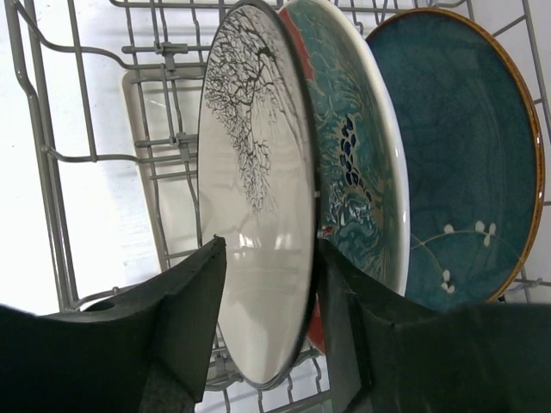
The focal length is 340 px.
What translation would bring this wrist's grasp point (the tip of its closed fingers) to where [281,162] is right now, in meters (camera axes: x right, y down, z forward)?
(0.005, -0.040, 0.020)

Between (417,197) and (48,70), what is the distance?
357 mm

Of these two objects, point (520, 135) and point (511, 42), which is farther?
point (511, 42)

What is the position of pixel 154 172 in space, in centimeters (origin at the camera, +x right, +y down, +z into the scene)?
(-11.2, -2.8, 29.5)

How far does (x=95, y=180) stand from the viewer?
32.5cm

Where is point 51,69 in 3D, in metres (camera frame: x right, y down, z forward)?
(-0.223, -0.130, 0.322)

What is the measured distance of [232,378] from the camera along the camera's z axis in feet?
0.961

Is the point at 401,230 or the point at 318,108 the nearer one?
the point at 401,230

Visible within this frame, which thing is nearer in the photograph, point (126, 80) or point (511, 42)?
point (126, 80)

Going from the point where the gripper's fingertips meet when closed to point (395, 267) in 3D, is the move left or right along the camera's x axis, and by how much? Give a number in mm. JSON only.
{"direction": "right", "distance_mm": 48}

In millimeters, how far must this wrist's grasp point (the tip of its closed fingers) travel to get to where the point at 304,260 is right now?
16

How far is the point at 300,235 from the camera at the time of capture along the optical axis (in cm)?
15.0

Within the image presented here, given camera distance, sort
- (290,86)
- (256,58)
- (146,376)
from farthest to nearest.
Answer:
(256,58)
(290,86)
(146,376)

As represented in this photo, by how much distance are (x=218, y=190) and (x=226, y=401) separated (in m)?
0.225

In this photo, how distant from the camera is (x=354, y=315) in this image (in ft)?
0.237

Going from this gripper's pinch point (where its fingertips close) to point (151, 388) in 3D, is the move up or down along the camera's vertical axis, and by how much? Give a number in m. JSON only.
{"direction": "down", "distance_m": 0.021}

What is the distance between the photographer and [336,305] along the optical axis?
9.2 centimetres

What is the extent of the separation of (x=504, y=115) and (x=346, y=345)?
0.151 meters

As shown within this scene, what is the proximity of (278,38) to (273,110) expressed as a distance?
0.110ft

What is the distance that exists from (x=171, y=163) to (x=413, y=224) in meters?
0.215

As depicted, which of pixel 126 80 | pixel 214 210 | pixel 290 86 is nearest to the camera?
pixel 290 86

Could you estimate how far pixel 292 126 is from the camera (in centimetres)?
15.1

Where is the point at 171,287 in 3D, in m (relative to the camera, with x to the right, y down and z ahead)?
(-0.030, 0.022, 0.089)

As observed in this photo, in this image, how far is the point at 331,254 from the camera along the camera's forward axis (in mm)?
121

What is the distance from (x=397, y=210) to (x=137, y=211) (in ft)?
0.926

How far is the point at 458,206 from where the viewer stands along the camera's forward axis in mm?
224

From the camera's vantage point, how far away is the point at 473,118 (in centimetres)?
18.8
